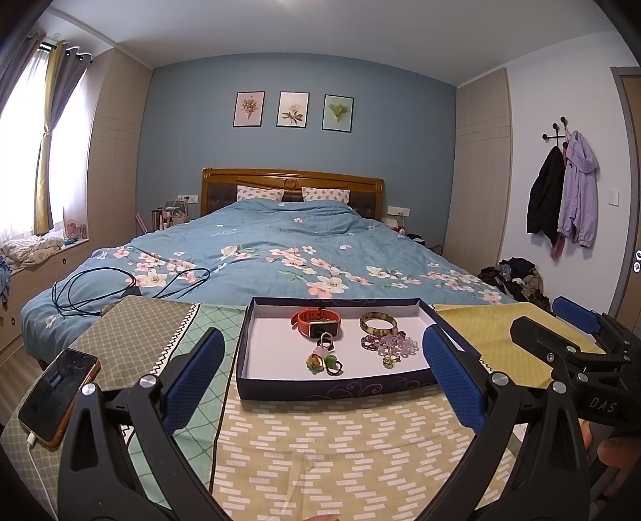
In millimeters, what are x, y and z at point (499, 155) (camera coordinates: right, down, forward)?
(1581, -919, 1649)

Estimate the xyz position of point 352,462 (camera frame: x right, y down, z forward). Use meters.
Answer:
(0.025, 0.172, 0.154)

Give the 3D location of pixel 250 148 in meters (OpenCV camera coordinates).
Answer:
(-0.717, -1.089, 2.195)

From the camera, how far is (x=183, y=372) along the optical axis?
0.227ft

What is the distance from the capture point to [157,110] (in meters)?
1.931

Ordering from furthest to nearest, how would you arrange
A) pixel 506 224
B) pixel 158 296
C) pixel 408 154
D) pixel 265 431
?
pixel 408 154, pixel 506 224, pixel 158 296, pixel 265 431

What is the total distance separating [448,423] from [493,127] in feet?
8.230

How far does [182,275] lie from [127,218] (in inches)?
86.30

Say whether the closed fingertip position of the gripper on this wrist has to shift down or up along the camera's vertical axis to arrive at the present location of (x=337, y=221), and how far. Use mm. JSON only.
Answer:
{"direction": "up", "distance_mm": 320}

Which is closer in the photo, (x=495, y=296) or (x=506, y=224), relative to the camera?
(x=495, y=296)

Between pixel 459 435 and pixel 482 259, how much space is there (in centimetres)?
224.6

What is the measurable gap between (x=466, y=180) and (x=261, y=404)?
106.36 inches

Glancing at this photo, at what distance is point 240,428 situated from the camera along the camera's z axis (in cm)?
17.7

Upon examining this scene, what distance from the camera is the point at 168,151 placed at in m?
2.093

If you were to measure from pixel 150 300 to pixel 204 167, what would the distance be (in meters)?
2.274

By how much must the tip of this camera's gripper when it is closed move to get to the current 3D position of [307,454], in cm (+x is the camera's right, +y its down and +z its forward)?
(-1.3, 13.1, 2.9)

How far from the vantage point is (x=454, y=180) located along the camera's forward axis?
94.31 inches

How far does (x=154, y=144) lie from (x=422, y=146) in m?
2.951

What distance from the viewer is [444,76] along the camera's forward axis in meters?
1.956

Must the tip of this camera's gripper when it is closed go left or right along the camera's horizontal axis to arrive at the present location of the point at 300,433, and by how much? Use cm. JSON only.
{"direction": "left", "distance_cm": 2.0}

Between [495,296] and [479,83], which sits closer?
[495,296]

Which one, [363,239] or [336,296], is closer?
[336,296]

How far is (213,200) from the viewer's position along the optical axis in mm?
2196

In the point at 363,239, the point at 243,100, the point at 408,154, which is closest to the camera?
the point at 363,239

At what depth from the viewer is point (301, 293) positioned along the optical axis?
0.605 meters

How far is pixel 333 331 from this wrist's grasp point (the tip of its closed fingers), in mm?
225

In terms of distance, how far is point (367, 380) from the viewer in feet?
0.743
